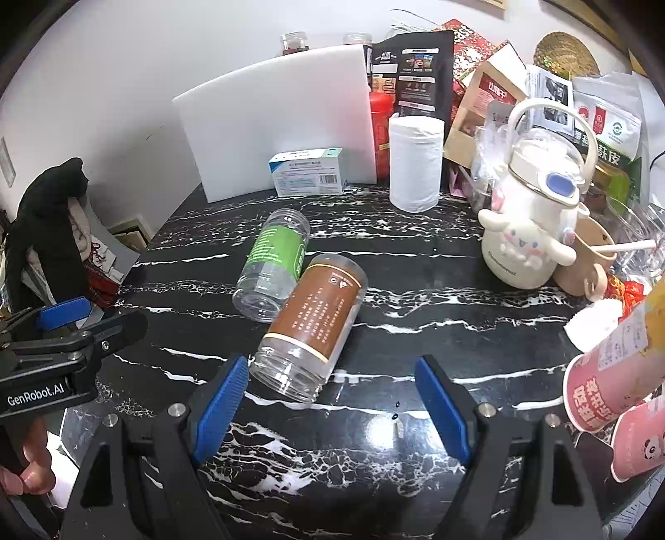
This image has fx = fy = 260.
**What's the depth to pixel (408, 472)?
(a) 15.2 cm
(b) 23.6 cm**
a

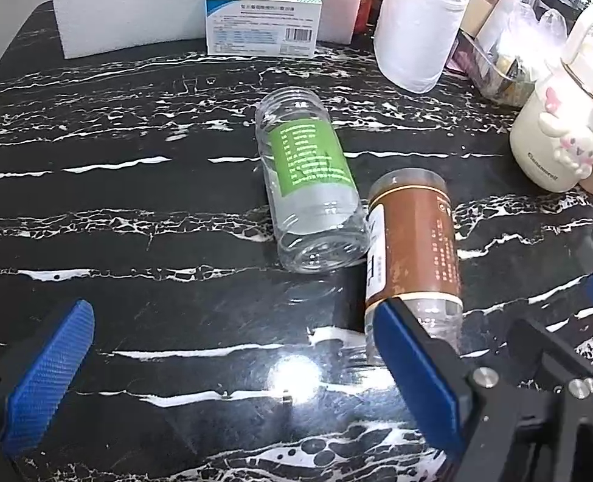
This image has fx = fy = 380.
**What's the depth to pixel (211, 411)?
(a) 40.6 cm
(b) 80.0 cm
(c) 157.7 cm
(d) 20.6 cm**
d

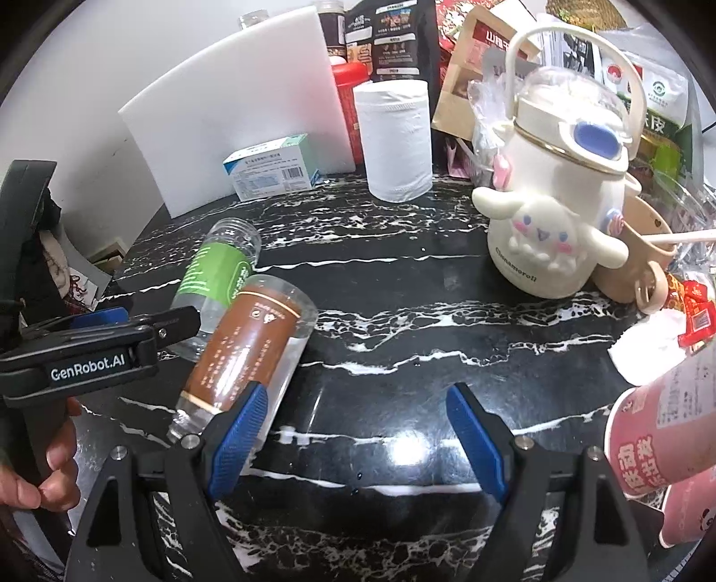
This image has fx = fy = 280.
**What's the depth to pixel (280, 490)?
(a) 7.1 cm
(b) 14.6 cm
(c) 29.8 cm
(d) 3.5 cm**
b

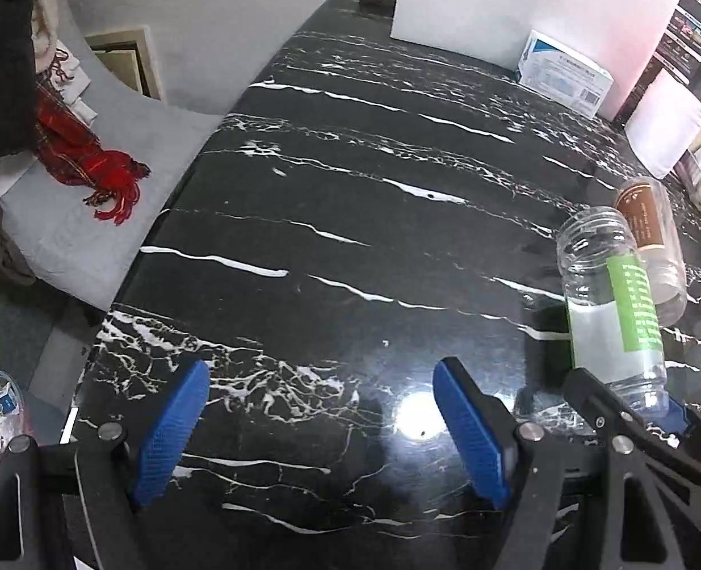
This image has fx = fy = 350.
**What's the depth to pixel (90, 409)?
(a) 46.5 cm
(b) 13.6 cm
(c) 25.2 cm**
b

